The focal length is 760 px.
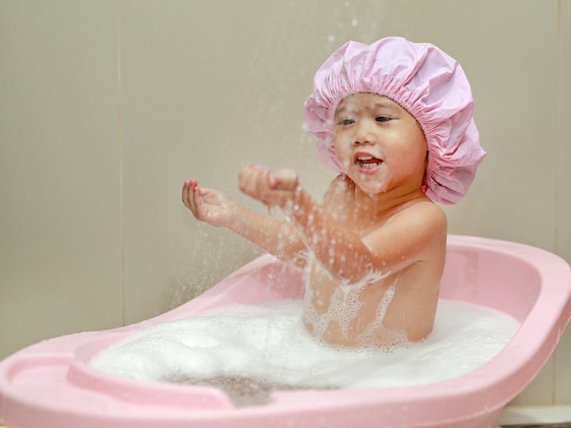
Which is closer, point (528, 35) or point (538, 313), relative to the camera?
point (538, 313)

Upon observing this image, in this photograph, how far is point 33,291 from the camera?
1.58 meters

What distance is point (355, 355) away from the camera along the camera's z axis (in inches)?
49.7

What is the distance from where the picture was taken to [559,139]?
5.32 feet

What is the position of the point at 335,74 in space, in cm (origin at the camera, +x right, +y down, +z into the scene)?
(8, -24, 128)

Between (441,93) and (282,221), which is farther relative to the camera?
(282,221)

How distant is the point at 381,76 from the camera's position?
1.22 metres

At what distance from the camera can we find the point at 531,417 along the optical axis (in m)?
1.66

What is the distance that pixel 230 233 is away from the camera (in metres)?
1.59

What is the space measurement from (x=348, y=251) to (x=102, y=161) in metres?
0.68

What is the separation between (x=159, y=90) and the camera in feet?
5.06

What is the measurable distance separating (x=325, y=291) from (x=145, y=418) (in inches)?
20.5

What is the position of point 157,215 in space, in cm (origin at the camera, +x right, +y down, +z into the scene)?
(-27, 0, 158)

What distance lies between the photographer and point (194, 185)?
1324 millimetres

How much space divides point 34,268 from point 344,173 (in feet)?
2.23

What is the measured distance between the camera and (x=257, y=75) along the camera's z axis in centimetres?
155

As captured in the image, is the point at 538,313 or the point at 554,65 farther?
the point at 554,65

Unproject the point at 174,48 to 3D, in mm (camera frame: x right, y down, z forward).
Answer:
(-225, -337, 1533)

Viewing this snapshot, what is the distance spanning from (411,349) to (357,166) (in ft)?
1.06

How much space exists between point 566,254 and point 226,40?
2.83 ft

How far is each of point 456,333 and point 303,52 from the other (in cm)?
64
